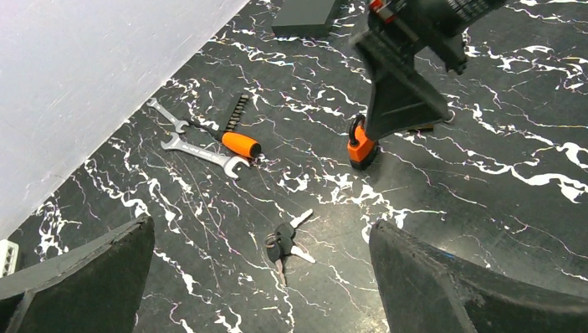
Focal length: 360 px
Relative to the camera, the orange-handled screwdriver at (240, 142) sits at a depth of 51 centimeters.
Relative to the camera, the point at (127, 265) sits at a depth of 12 centimeters.
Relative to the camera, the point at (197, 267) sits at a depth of 45 centimeters.
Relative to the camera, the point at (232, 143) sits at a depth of 52 centimeters.
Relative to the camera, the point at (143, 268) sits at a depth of 13 centimeters.
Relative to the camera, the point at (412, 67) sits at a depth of 29 centimeters.
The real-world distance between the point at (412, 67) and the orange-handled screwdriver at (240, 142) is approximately 28 centimeters.
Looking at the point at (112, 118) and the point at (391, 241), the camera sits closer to the point at (391, 241).
